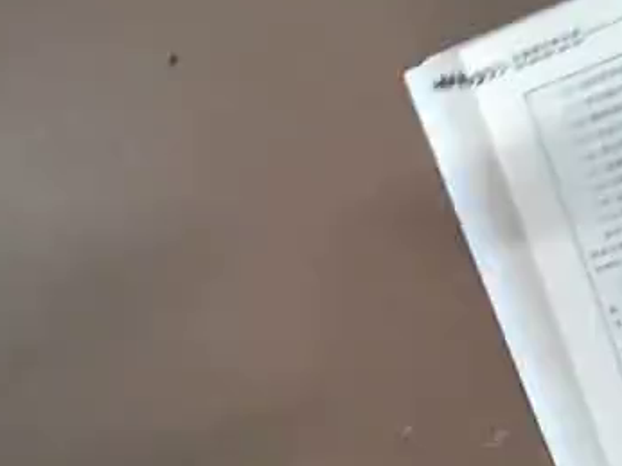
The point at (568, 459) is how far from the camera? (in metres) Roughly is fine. 0.32 metres or so.
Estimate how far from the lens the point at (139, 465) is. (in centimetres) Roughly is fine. 34 centimetres from the camera.
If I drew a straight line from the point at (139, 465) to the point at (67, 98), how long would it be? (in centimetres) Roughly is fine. About 17 centimetres, straight-line.
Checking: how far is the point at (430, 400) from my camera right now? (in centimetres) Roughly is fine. The depth is 32 centimetres.
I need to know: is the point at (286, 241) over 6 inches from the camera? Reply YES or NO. YES.
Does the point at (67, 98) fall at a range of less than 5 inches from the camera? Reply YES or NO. NO.
